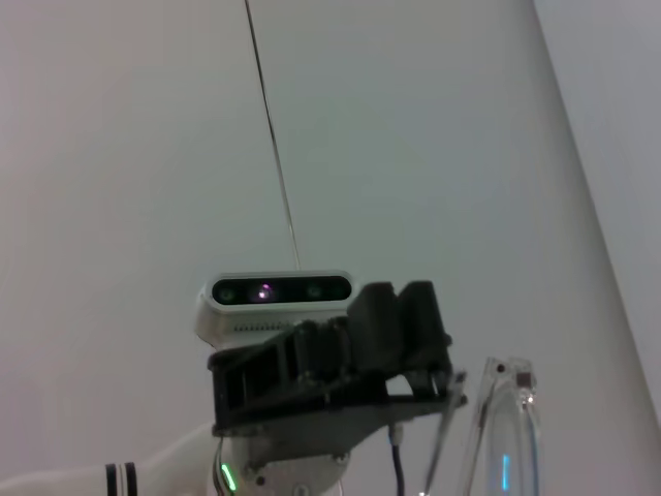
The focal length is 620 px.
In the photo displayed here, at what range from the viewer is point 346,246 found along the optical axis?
70.7 centimetres

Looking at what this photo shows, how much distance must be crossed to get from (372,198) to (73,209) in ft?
1.095

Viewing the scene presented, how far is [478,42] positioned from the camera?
2.493 feet

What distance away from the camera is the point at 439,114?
0.740 meters

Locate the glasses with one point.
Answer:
(505,435)

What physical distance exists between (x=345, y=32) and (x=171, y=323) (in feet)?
1.293

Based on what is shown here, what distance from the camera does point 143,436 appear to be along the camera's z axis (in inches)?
26.33

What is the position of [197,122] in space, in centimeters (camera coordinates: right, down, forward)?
(-16.1, -14.6, 72.3)

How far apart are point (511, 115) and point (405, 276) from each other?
0.768ft

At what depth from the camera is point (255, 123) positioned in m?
0.725

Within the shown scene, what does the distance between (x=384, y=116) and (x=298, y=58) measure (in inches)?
4.79

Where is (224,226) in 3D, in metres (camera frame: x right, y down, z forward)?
(-0.127, -0.026, 0.704)

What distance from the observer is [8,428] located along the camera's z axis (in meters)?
0.664

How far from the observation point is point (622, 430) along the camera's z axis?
70.8 cm

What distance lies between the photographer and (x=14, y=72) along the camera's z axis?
0.724 meters
